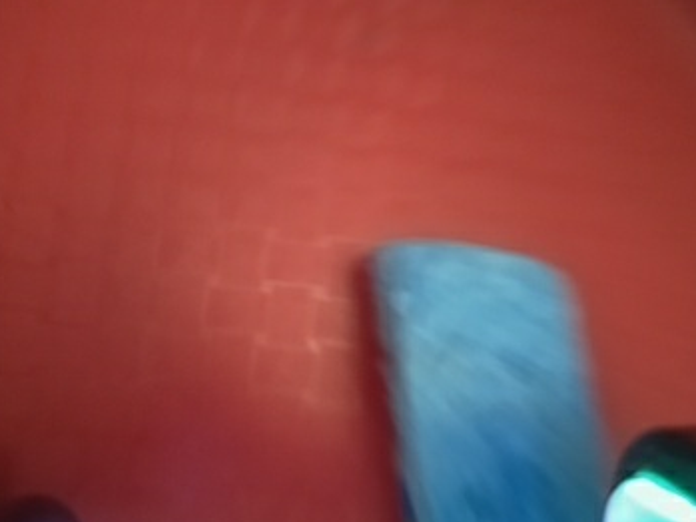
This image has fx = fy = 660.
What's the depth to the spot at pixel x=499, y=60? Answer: Its depth is about 0.119 m.
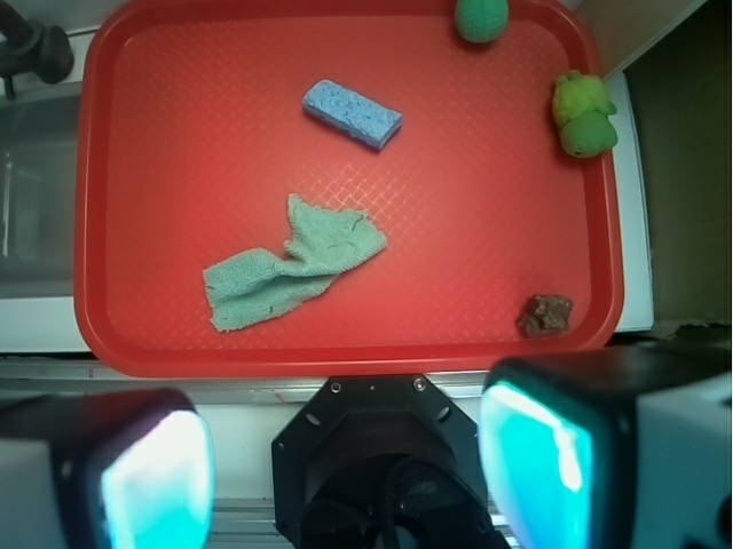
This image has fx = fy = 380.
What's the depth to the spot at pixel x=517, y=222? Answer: Its depth is about 0.287 m.
